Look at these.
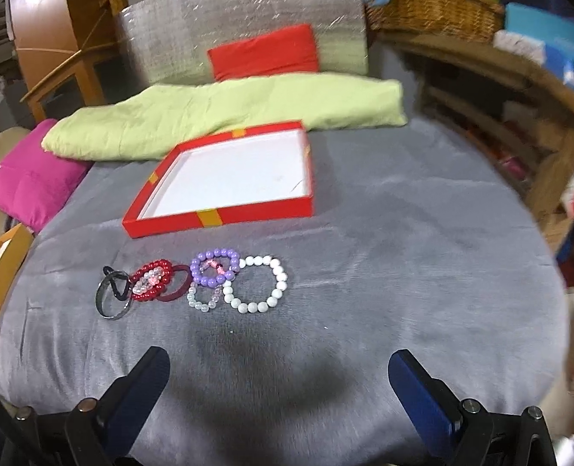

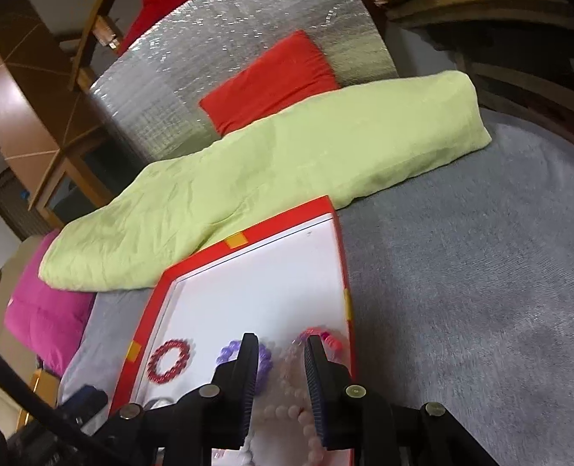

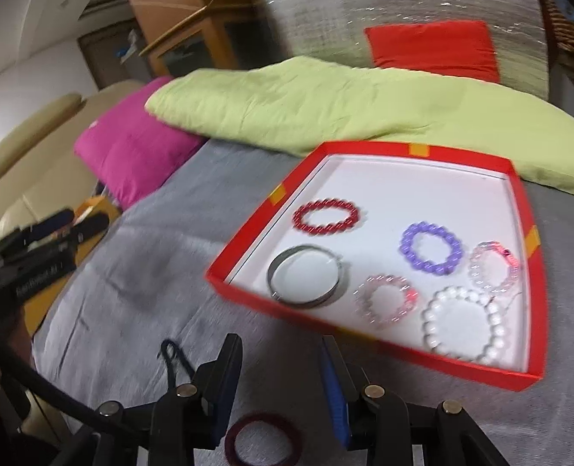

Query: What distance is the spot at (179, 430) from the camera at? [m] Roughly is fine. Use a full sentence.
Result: The distance from the camera to the spot at (179, 430) is 0.05 m.
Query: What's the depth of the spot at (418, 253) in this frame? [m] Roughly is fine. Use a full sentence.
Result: Seen from the camera, the spot at (418, 253) lies at a depth of 0.20 m.
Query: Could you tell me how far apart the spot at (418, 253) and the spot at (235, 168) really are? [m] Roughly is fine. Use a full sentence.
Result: The real-world distance between the spot at (418, 253) and the spot at (235, 168) is approximately 0.34 m.
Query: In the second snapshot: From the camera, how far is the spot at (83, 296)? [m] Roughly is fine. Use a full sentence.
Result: Seen from the camera, the spot at (83, 296) lies at a depth of 0.48 m.
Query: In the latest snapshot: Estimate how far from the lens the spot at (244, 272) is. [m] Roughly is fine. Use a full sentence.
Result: The image puts the spot at (244, 272) at a depth of 0.24 m.
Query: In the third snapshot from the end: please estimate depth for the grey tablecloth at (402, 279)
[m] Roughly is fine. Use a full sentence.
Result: Judging by eye, the grey tablecloth at (402, 279) is 0.25 m from the camera.
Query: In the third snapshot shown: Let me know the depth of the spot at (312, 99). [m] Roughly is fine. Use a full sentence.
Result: The z-distance from the camera to the spot at (312, 99) is 0.39 m.
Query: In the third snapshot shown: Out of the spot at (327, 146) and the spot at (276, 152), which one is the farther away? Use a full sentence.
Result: When the spot at (327, 146) and the spot at (276, 152) are compared by camera distance, the farther is the spot at (276, 152).
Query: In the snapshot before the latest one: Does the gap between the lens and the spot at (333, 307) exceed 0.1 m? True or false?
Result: true
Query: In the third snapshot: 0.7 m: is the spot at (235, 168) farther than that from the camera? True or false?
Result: false
